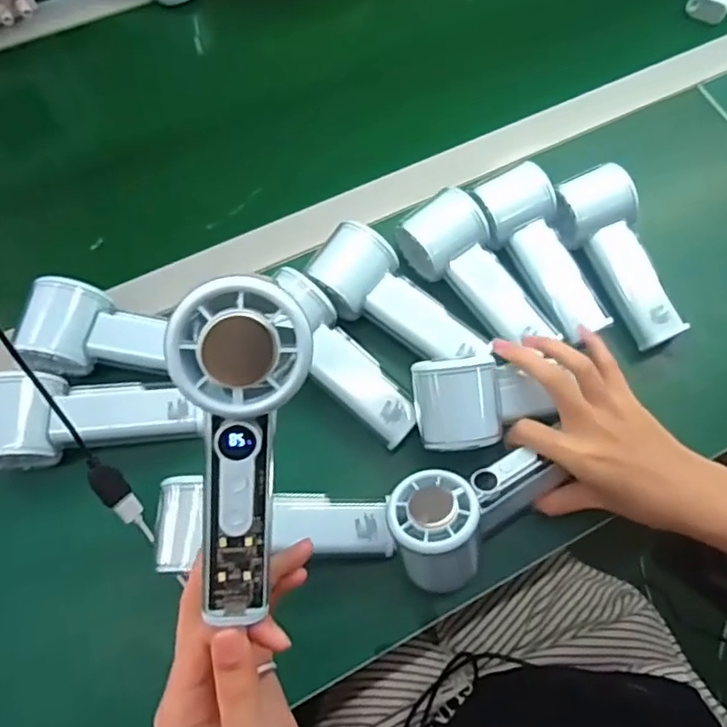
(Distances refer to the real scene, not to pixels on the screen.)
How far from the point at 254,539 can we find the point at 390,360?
0.743ft

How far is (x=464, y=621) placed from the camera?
0.585m

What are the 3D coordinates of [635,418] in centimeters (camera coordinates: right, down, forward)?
(18.3, 3.6, 40.3)

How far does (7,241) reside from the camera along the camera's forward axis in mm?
913

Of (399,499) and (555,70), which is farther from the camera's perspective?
(555,70)

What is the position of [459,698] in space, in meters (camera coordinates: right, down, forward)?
(0.080, 0.268, 0.514)

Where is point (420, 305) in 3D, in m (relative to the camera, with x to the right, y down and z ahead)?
(0.045, -0.046, 0.470)

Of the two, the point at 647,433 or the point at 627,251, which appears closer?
the point at 647,433

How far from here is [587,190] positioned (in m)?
0.485

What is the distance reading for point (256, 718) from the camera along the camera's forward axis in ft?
0.941

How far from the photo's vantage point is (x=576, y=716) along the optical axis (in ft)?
1.591

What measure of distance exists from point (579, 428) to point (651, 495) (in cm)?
6.1

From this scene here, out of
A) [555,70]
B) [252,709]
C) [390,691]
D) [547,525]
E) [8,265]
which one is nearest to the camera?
[252,709]

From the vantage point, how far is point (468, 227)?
1.545ft

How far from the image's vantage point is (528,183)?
0.480m

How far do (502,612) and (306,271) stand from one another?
0.355 m

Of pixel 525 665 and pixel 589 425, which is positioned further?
pixel 525 665

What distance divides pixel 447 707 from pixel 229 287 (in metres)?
0.422

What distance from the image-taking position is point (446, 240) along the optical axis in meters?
0.469

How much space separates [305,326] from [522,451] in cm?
22.2

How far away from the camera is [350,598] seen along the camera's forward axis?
62.7 cm

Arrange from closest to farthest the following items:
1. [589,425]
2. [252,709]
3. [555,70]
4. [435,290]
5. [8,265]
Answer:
1. [252,709]
2. [589,425]
3. [435,290]
4. [555,70]
5. [8,265]

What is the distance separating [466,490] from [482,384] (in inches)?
2.77
